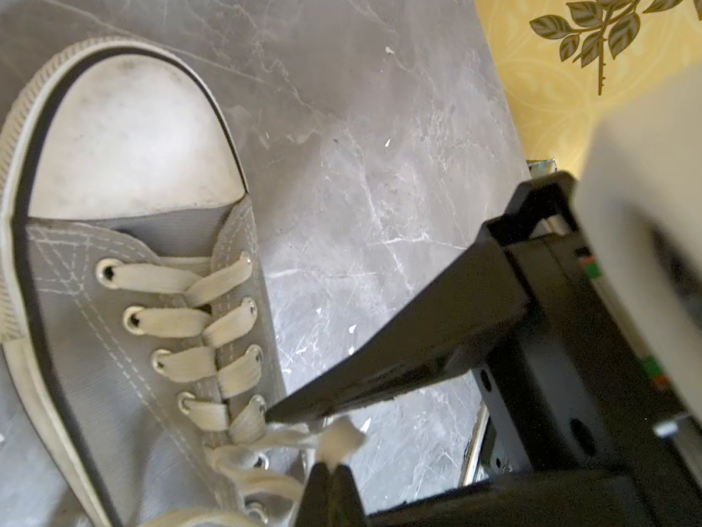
Which one is closer up, pixel (236, 372) or pixel (669, 407)?
=> pixel (669, 407)
Tell which is farther away: pixel (389, 443) or pixel (88, 262).
=> pixel (389, 443)
How far does pixel (528, 94) lie from the point of view of this shot? Measure in mm. No need to be exact.
=> 542
At what distance from the camera does pixel (460, 359) appear? Measure in mm. No need to be exact.
=> 120
